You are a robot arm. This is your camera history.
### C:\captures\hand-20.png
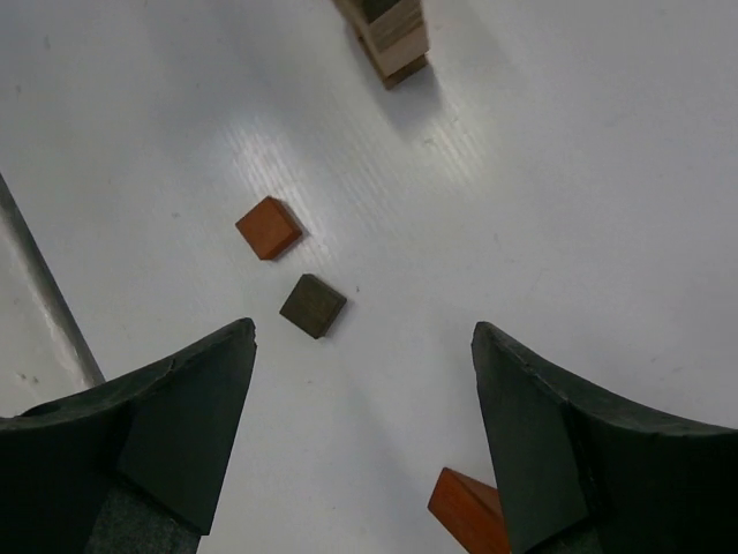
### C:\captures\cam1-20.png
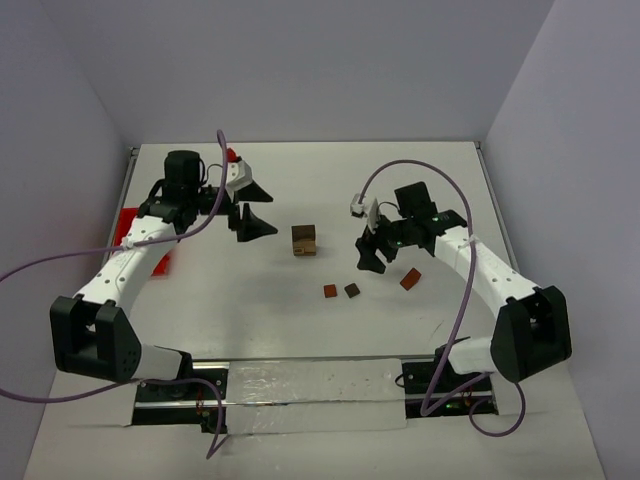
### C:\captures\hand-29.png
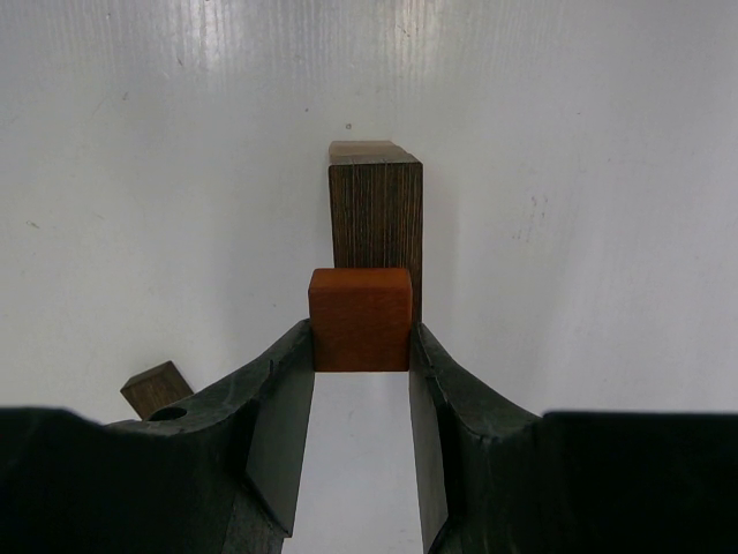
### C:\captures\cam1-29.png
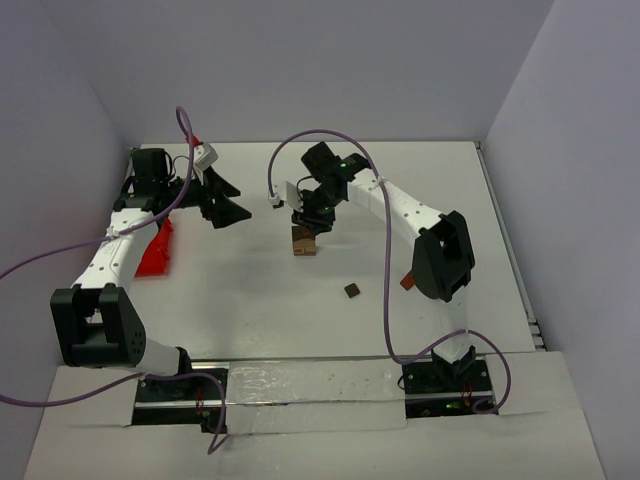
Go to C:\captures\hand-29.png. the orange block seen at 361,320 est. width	29 mm
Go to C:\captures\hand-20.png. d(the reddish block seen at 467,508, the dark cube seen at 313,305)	148 mm
